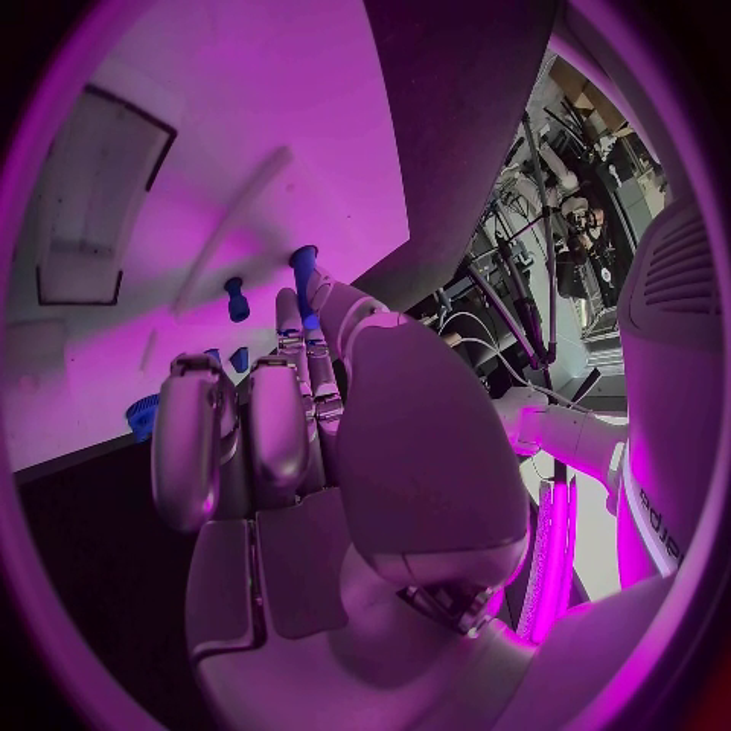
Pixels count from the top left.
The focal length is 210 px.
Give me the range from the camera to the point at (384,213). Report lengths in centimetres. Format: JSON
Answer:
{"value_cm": 14.8}
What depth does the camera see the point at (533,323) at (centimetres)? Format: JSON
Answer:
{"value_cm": 47.2}
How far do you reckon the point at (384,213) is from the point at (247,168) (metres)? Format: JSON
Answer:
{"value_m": 0.112}
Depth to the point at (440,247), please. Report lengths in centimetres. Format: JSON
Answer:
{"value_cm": 28.4}
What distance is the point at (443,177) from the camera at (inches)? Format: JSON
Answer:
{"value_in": 5.5}
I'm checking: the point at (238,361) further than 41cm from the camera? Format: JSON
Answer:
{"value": false}
